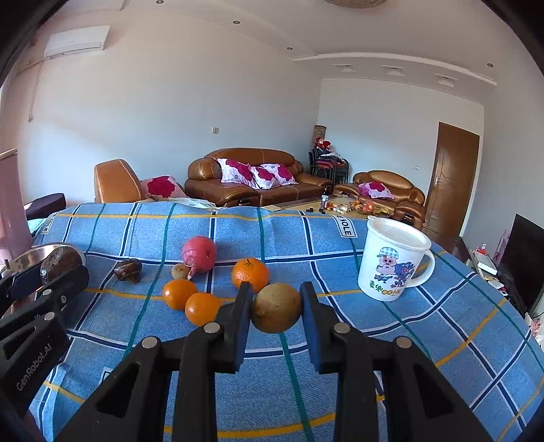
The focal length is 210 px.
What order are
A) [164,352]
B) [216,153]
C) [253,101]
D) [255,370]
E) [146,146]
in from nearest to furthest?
[164,352] → [255,370] → [146,146] → [216,153] → [253,101]

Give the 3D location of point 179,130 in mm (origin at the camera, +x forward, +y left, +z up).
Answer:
(2175, 1176, 1290)

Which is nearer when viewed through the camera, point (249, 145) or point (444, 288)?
point (444, 288)

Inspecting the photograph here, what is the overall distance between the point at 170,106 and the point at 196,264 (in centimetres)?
258.5

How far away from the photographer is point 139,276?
249 mm

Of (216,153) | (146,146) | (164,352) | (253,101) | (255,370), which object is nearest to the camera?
(164,352)

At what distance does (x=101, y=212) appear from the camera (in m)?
0.293

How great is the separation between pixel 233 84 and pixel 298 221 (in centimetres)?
305.6

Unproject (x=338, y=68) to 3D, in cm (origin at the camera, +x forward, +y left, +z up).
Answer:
(301.8, -127.5, 328.5)

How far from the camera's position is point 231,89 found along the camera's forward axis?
2.448 m

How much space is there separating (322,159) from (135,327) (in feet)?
13.132

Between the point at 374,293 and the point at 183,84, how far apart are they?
112.77 inches

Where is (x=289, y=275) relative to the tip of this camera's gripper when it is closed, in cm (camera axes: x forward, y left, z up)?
(17.3, -2.2, -2.4)

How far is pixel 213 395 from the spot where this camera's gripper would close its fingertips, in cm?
8.7

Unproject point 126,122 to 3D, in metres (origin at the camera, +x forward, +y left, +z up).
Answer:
(1.638, 1.638, 1.234)

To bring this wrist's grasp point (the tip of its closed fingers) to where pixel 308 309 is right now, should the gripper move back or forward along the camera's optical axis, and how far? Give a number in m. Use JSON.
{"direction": "back", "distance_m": 0.039}

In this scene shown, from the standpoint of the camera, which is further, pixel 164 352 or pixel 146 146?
pixel 146 146

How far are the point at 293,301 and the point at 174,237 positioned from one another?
0.868 feet

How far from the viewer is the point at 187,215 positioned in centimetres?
32.2

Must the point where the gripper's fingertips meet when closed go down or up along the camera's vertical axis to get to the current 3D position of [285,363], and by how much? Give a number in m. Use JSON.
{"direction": "down", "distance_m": 0.081}

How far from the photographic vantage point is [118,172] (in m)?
1.023

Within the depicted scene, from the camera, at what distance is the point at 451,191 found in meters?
2.808

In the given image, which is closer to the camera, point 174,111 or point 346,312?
point 346,312

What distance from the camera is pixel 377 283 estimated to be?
254 mm

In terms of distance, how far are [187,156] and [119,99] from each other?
3.951 feet

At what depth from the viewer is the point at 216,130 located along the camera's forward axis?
2.561 meters

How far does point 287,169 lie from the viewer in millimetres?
3103
